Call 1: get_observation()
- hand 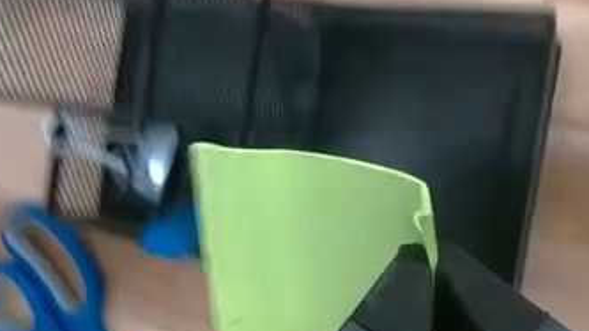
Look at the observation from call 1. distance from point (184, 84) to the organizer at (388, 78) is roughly 0.093 m
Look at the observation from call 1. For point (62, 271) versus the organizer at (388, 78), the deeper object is point (62, 271).
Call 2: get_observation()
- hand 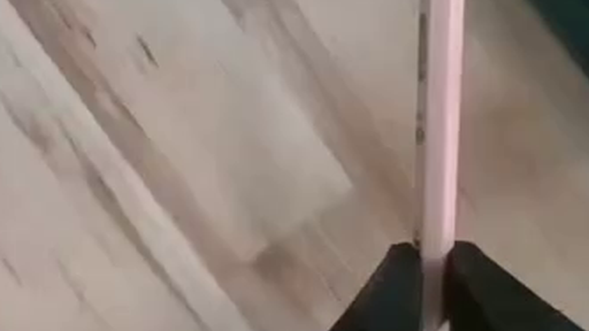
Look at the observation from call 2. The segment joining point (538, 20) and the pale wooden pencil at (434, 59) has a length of 0.051 m.
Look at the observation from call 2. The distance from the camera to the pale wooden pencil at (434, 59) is 0.093 m.
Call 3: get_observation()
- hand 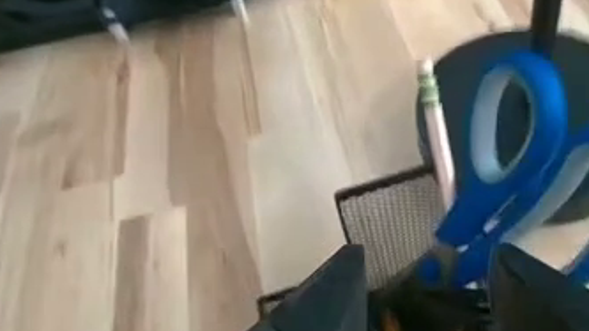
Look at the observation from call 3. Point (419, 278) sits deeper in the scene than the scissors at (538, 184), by 0.050 m.
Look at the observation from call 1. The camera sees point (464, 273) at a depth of 0.087 m.
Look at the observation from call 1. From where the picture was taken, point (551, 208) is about 0.214 m away.
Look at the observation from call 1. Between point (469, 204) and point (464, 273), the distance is 0.142 m.
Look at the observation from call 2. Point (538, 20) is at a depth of 0.128 m.
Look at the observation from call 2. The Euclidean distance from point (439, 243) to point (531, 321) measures 0.028 m.
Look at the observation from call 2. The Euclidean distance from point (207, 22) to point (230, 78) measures 0.014 m.
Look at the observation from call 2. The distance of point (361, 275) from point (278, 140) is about 0.039 m.
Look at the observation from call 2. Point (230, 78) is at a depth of 0.143 m.
